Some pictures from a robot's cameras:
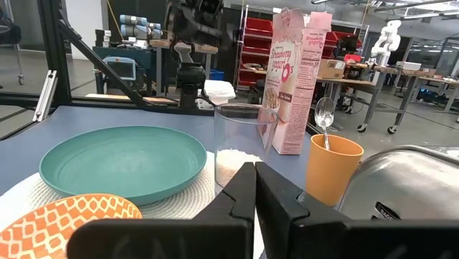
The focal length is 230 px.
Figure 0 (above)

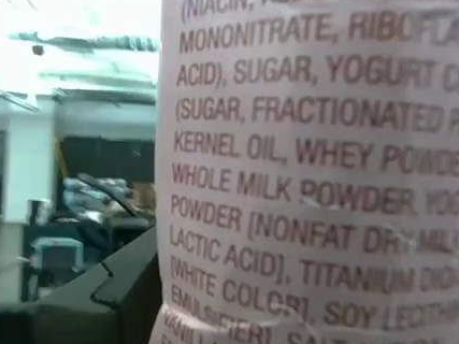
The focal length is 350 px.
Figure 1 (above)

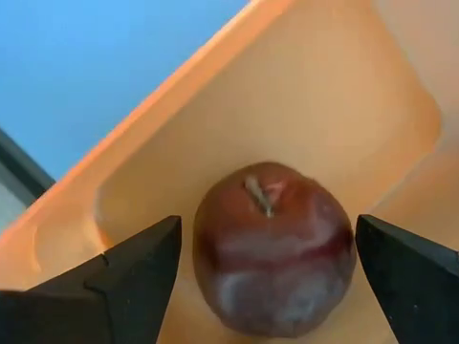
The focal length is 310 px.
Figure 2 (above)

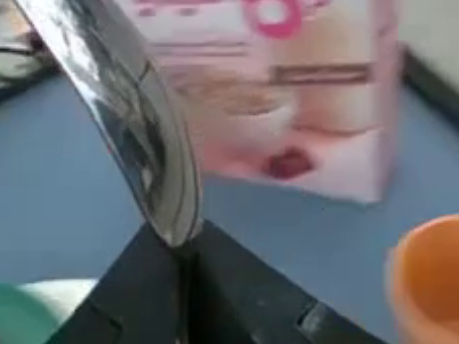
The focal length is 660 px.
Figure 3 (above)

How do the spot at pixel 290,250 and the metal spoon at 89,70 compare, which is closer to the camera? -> the metal spoon at 89,70
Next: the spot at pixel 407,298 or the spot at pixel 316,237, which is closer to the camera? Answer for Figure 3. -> the spot at pixel 407,298
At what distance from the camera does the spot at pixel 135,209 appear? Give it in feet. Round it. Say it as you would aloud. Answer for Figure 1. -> ten feet
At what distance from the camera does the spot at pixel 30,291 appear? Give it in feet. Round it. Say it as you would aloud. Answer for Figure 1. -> eight feet
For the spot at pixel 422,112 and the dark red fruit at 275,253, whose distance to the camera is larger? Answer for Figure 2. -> the spot at pixel 422,112
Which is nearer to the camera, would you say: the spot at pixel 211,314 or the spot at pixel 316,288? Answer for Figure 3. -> the spot at pixel 211,314
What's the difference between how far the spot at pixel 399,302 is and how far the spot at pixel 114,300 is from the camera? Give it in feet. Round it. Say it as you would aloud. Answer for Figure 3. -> one foot
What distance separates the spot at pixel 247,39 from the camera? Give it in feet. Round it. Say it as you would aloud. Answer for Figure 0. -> fifteen feet
